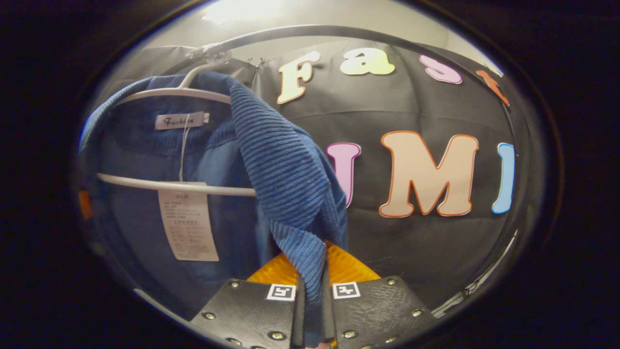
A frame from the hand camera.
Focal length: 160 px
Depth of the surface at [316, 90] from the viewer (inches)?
21.9 in
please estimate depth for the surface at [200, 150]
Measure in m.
0.121 m
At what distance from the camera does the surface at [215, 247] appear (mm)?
119 mm
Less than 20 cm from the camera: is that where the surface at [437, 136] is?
no
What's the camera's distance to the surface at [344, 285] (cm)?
6.3 cm
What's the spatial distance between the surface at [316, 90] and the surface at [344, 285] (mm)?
699 mm
